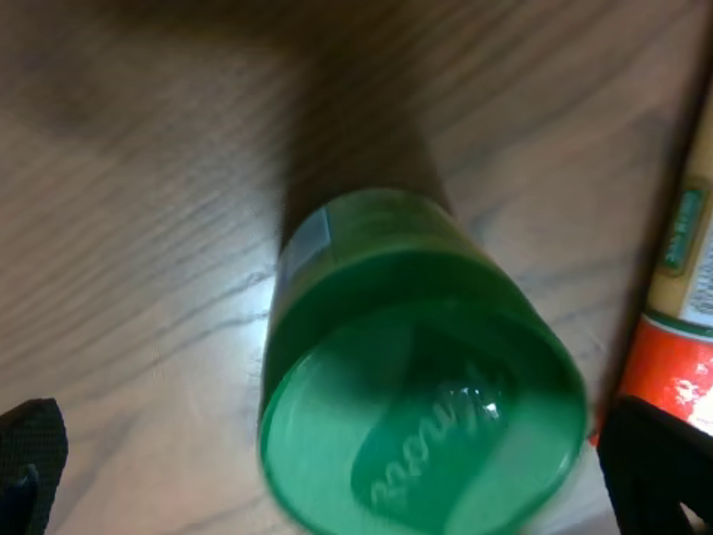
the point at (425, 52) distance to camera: 14.5 centimetres
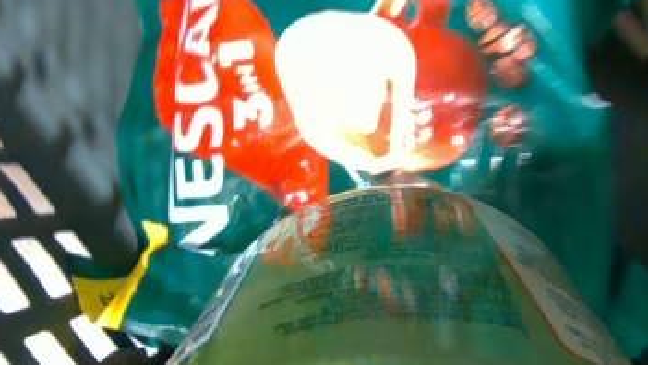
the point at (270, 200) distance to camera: 20.6 centimetres
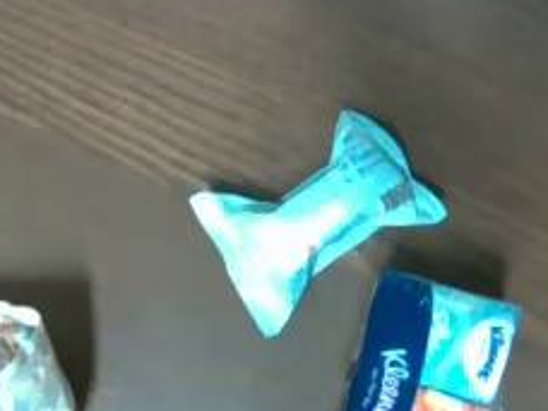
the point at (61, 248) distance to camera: 46.1 centimetres
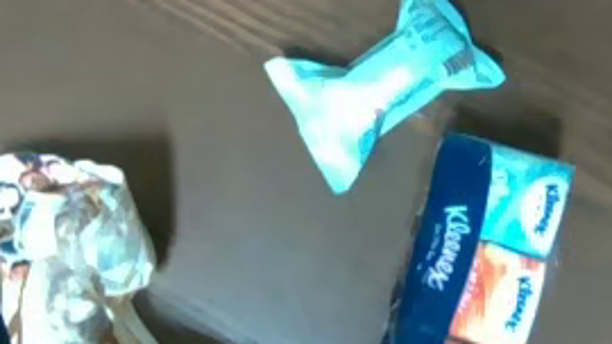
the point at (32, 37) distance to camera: 47.5 centimetres
